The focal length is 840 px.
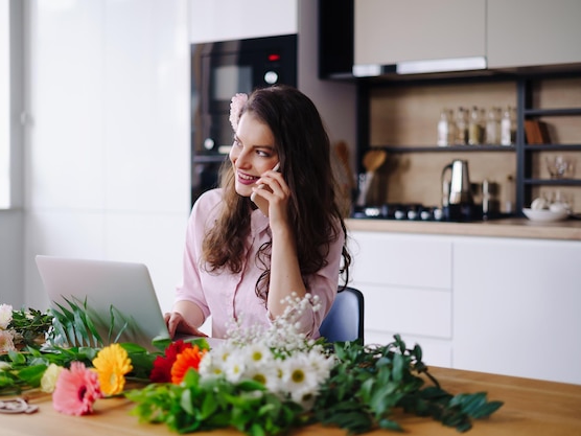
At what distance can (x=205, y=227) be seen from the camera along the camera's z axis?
231 cm

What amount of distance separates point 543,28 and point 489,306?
1.20 meters

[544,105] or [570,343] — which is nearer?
[570,343]

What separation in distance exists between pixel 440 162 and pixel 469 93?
14.6 inches

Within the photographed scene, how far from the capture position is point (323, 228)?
2140mm

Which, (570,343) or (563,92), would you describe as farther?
(563,92)

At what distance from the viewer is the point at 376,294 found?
3715 millimetres

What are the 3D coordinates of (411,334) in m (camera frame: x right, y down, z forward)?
(0.52, 0.50, 3.65)

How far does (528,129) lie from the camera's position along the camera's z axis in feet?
13.0

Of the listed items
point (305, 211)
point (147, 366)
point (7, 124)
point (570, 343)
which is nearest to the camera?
point (147, 366)

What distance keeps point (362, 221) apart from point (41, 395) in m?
2.48

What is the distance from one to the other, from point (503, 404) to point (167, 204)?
10.6 feet

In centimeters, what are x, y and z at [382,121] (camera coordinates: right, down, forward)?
(49, -51, 446)

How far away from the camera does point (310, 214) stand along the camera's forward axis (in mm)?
2128

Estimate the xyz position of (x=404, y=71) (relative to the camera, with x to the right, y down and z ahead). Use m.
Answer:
(0.53, -0.68, 3.93)

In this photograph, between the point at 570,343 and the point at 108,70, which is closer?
the point at 570,343

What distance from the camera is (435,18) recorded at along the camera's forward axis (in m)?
3.82

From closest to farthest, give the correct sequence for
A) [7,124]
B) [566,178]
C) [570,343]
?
[570,343] < [566,178] < [7,124]

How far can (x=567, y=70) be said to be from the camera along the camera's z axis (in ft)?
12.6

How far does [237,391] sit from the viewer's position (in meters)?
1.24

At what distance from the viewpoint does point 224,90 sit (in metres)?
4.21

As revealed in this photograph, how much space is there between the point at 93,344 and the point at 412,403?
679 millimetres

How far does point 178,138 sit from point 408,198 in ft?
4.02
